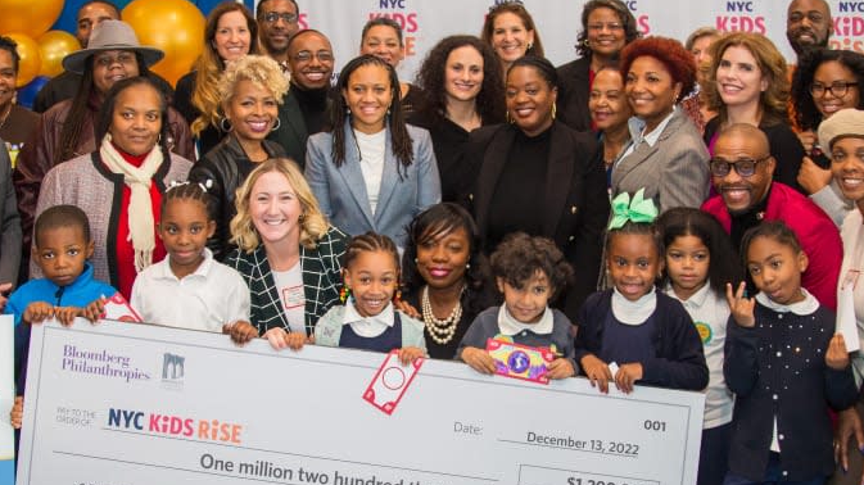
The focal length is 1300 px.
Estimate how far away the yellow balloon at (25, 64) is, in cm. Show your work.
Endpoints: (14, 33), (28, 85)
Real size ≈ 34.7 cm
Size in pixels = sqrt((28 - 14)^2 + (85 - 33)^2) = 54 px
Distance from the camera = focal length * real size / size in pixels = 1300 * 34.7 / 54 = 835.4 cm
